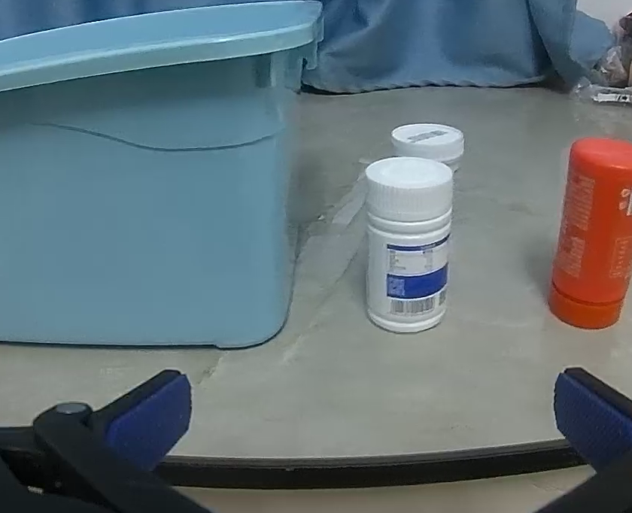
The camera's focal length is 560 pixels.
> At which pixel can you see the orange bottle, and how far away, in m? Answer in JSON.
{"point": [601, 234], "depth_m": 0.270}
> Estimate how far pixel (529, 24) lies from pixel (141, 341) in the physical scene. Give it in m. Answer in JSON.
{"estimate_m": 0.781}
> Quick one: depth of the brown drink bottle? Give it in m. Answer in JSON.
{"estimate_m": null}
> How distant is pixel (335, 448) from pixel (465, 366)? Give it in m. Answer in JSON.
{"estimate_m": 0.087}
